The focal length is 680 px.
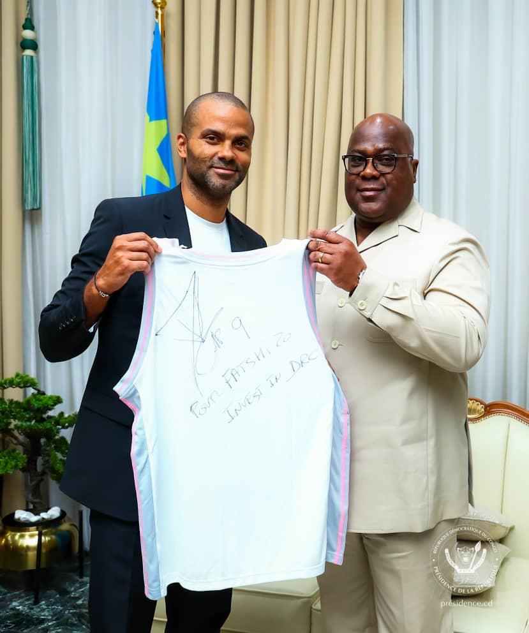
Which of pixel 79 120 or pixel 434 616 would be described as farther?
pixel 79 120

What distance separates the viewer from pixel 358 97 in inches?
115

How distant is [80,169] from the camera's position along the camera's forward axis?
137 inches

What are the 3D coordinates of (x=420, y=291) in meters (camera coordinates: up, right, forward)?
(0.06, 0.37, 1.61)

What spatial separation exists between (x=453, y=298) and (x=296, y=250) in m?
0.38

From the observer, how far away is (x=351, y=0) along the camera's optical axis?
2.91 m

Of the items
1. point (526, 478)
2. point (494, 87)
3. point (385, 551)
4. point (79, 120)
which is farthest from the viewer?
point (79, 120)

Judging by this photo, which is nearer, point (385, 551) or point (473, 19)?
point (385, 551)

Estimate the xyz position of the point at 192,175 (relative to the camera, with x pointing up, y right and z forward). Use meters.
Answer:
(0.35, -0.18, 1.70)

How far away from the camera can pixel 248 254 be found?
1.53m

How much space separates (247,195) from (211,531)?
1.96 metres

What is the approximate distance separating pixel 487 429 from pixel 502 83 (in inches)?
56.7

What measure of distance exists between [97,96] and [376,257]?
7.48 ft

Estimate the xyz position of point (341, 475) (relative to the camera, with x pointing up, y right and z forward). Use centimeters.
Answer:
(-37, 18, 157)

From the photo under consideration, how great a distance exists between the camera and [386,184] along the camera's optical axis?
170 cm

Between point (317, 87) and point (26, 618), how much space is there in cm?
253

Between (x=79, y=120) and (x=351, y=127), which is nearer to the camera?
(x=351, y=127)

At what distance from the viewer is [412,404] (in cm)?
159

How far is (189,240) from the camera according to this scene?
1.65 metres

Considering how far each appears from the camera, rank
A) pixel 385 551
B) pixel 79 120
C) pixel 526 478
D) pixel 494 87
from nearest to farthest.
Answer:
1. pixel 385 551
2. pixel 526 478
3. pixel 494 87
4. pixel 79 120

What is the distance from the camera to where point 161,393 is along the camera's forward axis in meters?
1.48

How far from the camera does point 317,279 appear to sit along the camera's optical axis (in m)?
1.83

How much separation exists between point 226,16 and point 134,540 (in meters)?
2.47
